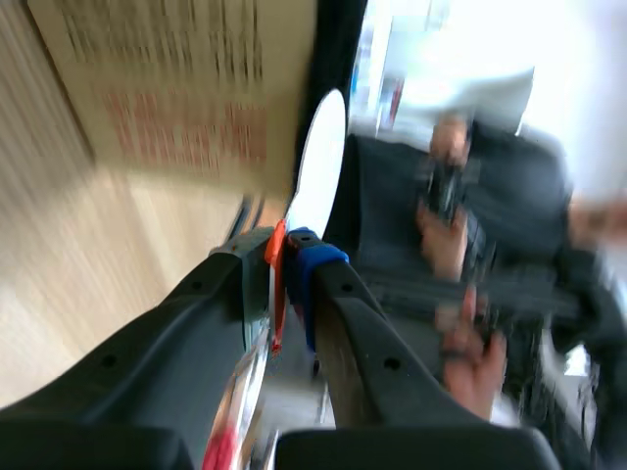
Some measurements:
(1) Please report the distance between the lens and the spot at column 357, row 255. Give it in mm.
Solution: Approximately 820 mm.
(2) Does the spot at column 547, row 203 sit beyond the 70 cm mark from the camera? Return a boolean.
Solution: True
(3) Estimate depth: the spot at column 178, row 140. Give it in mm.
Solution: Close to 161 mm.
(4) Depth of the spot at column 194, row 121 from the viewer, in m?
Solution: The camera is 0.152 m from the spot at column 194, row 121.
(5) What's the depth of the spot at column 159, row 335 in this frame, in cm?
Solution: Roughly 6.6 cm.
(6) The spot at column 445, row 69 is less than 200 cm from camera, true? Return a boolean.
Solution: False
